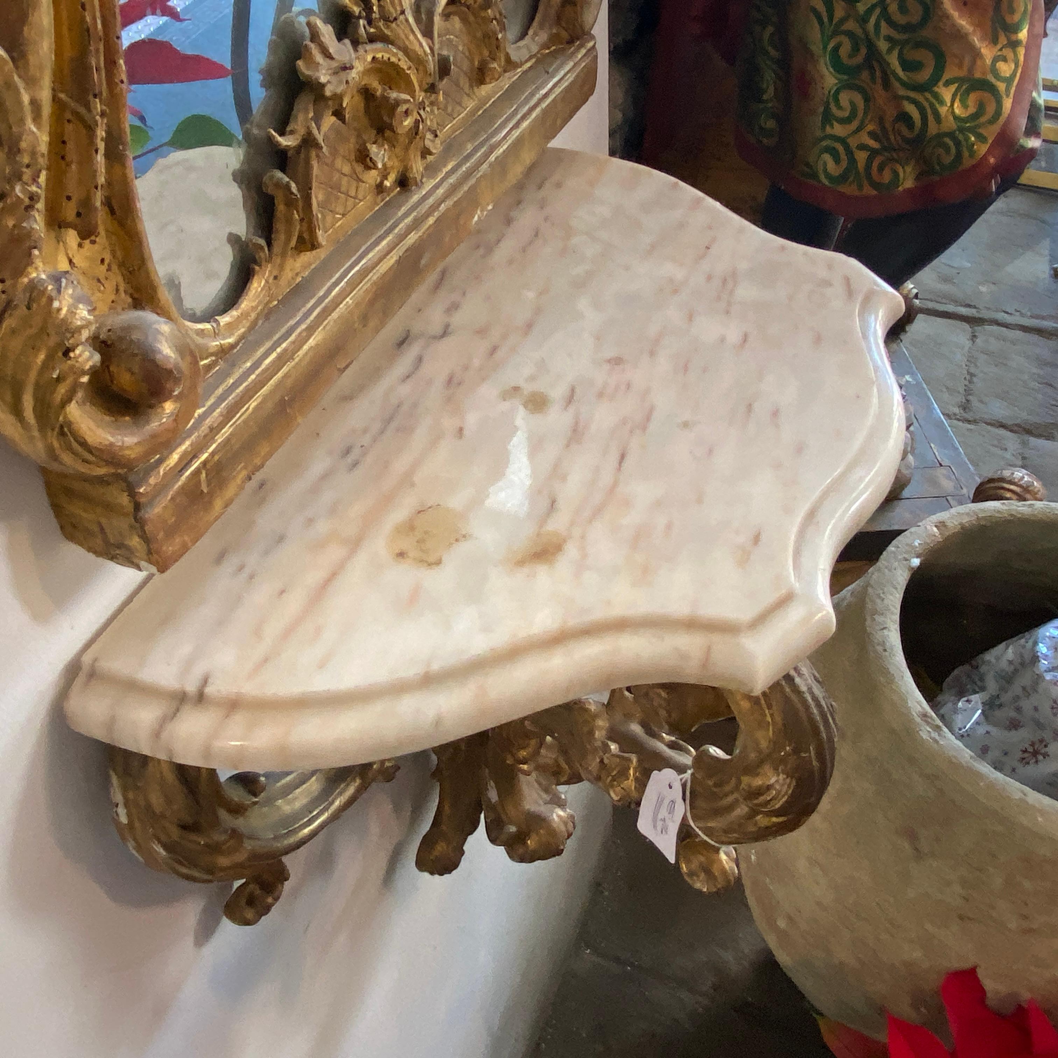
How far is the white price tag at (662, 810) from me, looking through this camera?

I'd estimate 642 millimeters.

closer to camera: the spot at (835, 337) or the spot at (295, 656)?

It looks like the spot at (295, 656) is nearer.

How far away from the viewer does the spot at (780, 397) sit?

Its depth is about 579 millimeters.

Estimate the distance from the camera to the spot at (879, 671).

I'd say 857 millimeters.

